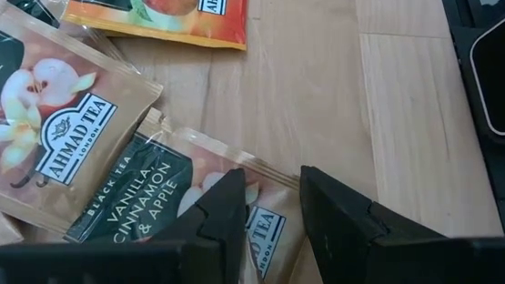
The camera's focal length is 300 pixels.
In the camera image, which side of the beige packet at pixel <49, 129>, right or left, is the one farther from the gripper?
Answer:
left
To grab the beige packet at pixel <49, 129>, should the gripper move toward the left or right side of the image?
Answer:
left
